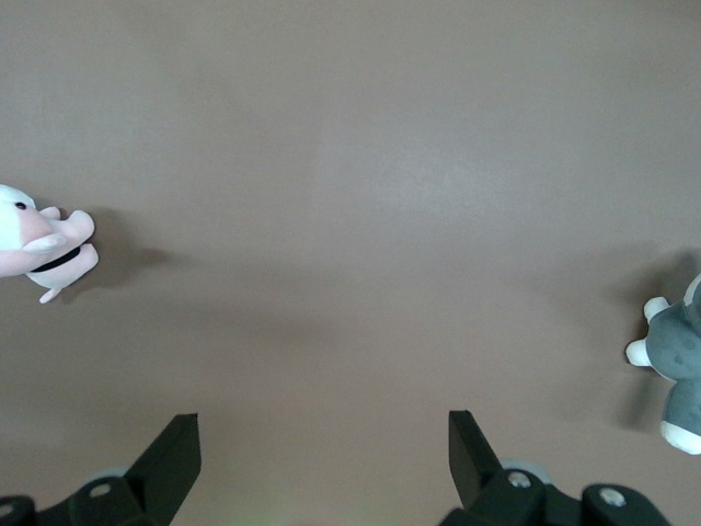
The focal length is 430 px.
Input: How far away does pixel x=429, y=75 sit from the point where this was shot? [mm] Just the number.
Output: 618
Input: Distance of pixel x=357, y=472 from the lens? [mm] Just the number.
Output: 690
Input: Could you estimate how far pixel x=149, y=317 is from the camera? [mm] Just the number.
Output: 667
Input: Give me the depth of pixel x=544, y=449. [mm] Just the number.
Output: 678
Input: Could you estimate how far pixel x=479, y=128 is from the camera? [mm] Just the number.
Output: 625
